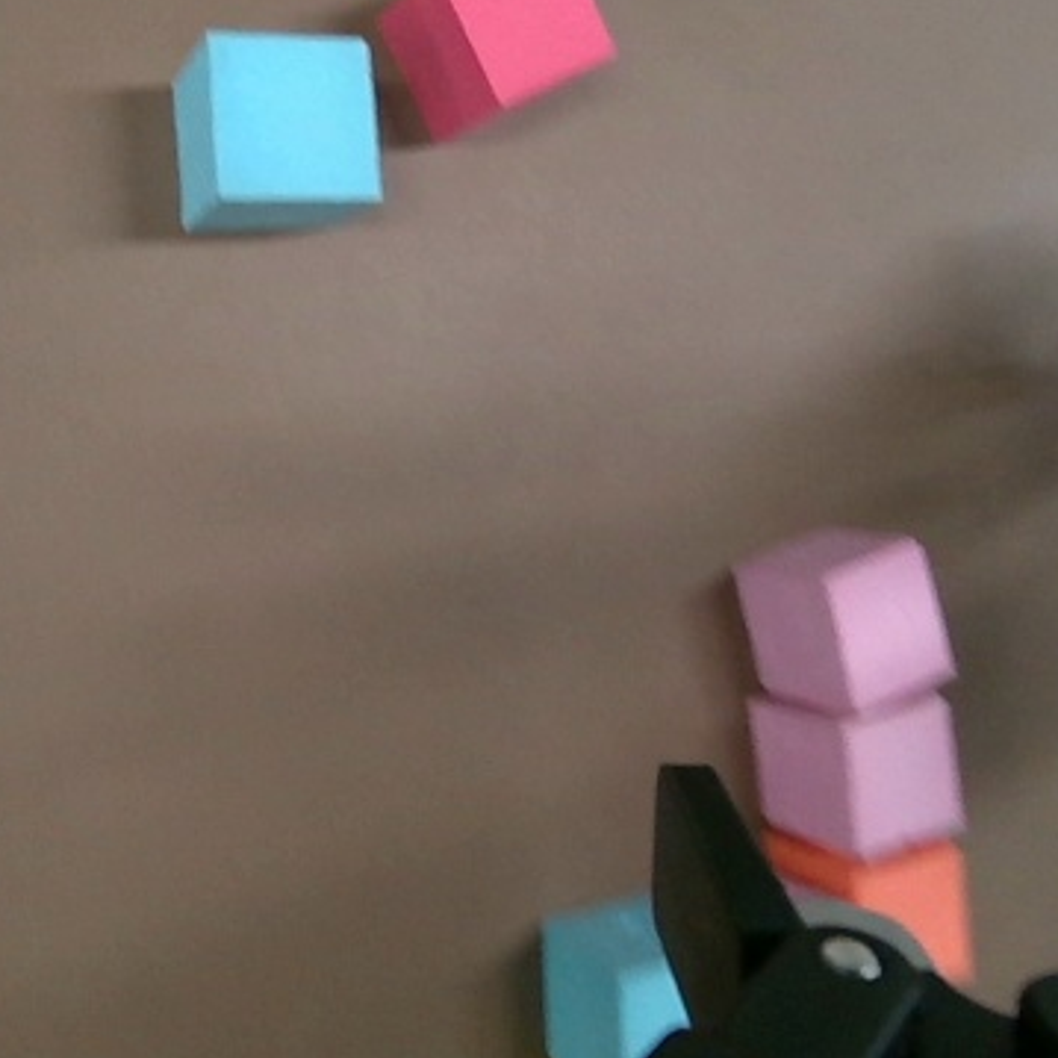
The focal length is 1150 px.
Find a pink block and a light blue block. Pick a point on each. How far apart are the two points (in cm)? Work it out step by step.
Pink block: at (496, 25), depth ≈ 44.1 cm
Light blue block: at (275, 110), depth ≈ 40.5 cm
Gap across the image ≈ 9.2 cm
Depth gap = 44.1 − 40.5 = 3.6 cm
Distance = √(gap across the image² + depth gap²) = √(9.2² + 3.6²) = 9.9 cm
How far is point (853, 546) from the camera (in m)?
0.53
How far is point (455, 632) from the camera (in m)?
0.49
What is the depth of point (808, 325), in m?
0.57
